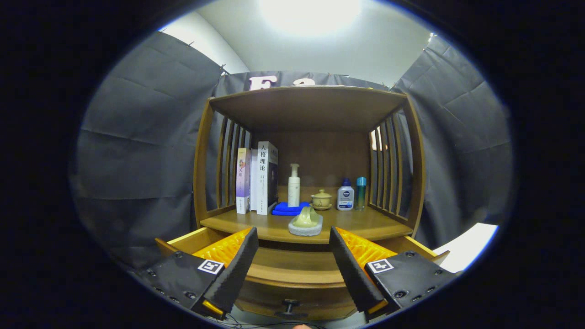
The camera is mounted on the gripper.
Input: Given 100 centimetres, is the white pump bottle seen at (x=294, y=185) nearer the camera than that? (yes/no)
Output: yes
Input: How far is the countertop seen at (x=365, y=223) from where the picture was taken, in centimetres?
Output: approximately 34.8 centimetres
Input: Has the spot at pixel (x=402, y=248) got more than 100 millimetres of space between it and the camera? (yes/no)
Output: yes
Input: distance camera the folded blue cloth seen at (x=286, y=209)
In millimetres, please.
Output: approximately 458 millimetres
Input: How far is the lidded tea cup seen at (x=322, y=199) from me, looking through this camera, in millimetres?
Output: approximately 514 millimetres
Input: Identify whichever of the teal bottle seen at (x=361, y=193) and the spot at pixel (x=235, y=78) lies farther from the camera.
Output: the spot at pixel (x=235, y=78)
